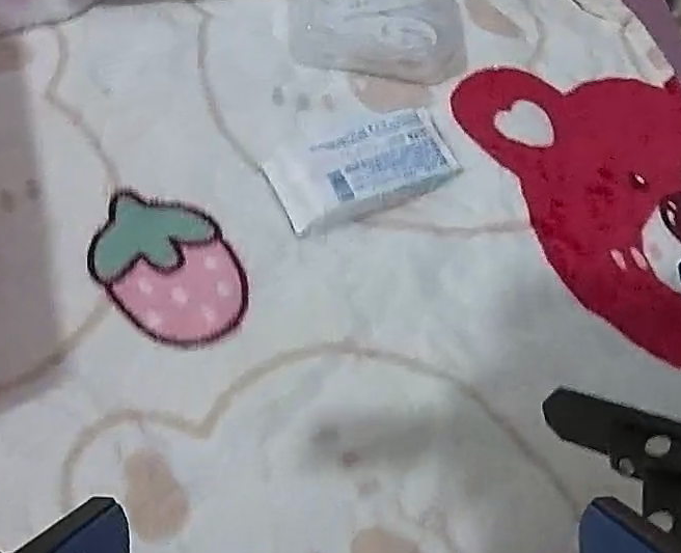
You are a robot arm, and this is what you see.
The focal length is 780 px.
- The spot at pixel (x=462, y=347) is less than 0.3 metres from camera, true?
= no
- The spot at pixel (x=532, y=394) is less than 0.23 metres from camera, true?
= no
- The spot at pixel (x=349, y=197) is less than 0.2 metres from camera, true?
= no
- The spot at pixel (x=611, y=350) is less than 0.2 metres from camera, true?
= no
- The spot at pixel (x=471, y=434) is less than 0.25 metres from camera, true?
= no
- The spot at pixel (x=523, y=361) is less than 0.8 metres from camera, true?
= yes
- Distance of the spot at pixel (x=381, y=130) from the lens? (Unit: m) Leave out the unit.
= 0.383
